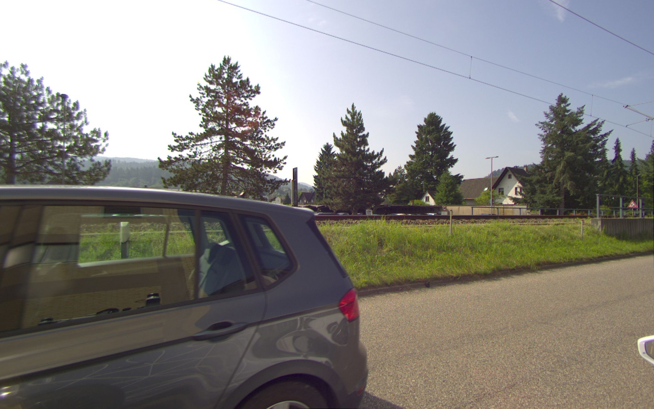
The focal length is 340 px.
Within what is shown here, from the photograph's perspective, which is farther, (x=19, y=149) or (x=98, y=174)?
(x=98, y=174)

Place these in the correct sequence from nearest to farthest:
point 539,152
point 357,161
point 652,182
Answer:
1. point 357,161
2. point 539,152
3. point 652,182

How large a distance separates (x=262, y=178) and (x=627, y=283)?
2081cm

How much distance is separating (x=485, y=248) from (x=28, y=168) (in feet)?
86.3

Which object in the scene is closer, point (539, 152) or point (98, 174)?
point (98, 174)

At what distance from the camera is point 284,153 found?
24.7 meters

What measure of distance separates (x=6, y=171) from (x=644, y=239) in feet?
101

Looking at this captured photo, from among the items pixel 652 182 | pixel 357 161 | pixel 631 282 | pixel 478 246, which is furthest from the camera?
pixel 652 182

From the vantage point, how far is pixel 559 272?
7913 mm

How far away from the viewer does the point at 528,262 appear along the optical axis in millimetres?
8525

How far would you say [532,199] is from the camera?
176 feet

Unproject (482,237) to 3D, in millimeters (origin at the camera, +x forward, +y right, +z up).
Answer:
(9530, 4338, -831)

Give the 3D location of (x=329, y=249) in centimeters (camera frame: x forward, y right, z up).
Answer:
(305, 0, -37)

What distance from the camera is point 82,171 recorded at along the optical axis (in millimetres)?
20452

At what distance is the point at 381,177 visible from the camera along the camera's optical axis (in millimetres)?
30258

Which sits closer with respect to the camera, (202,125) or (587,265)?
(587,265)

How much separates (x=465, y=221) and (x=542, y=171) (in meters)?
50.8

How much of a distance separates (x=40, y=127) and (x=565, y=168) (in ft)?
188

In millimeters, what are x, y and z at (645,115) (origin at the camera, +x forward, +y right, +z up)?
(21995, 20753, 5770)

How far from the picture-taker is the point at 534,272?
26.4 feet

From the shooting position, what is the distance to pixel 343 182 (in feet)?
102

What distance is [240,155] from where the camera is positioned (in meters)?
24.8

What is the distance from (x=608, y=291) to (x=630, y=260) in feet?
18.4
